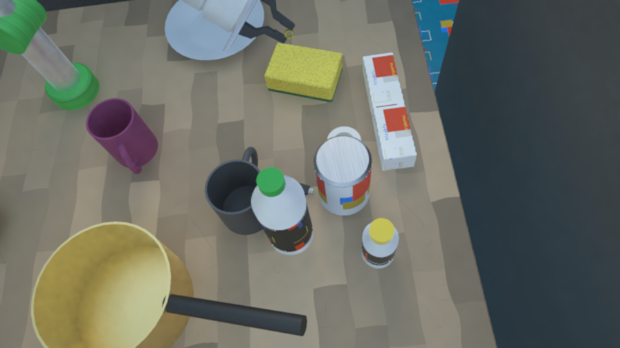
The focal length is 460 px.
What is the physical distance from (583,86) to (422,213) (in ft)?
0.835

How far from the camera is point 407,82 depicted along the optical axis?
752 millimetres

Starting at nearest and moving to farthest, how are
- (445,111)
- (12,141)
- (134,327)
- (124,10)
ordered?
(134,327)
(12,141)
(124,10)
(445,111)

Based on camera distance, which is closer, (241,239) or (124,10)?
(241,239)

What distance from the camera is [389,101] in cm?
69.5

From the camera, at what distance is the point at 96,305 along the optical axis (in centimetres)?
63.2

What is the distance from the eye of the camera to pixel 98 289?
0.642 m

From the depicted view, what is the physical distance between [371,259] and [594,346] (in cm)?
30.7

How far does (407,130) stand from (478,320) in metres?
0.274

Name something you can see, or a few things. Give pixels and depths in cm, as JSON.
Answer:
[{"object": "box", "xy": [388, 112], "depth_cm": 68.6}, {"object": "sponge", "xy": [304, 72], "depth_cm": 73.0}, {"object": "pot", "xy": [127, 294], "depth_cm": 63.5}, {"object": "can", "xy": [343, 174], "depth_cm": 56.9}]

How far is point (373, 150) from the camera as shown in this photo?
703 mm

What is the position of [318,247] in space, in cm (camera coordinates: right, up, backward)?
(1.2, -10.4, -64.5)

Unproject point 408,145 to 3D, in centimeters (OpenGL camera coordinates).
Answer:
(14.2, 4.1, -66.0)

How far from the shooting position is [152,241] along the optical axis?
624mm

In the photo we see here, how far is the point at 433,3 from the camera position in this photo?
5.349 feet

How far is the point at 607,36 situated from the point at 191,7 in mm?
667

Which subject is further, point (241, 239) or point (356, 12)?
point (356, 12)

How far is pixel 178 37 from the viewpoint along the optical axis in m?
0.819
